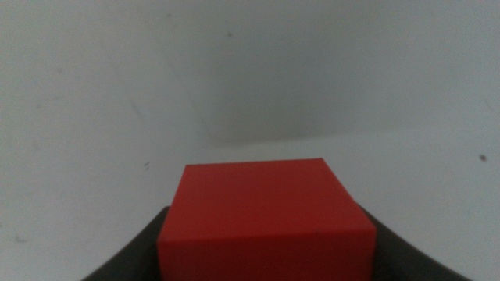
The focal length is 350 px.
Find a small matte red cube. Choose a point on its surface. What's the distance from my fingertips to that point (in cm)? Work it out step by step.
Where the fingertips would meet: pixel (264, 227), depth ≈ 11.9 cm
Small matte red cube: pixel (266, 221), depth ≈ 9.9 cm
Forward = object depth - fingertip depth = 9.9 - 11.9 = -2.0 cm
Right of the fingertips ≈ 0.0 cm
Down from the fingertips ≈ -0.6 cm
Total distance = √(forward² + right² + down²) = √((-2.0)² + 0.0² + (-0.6)²) = 2.1 cm
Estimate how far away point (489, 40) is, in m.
0.179
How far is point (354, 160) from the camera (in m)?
0.184
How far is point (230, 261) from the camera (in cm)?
9.3
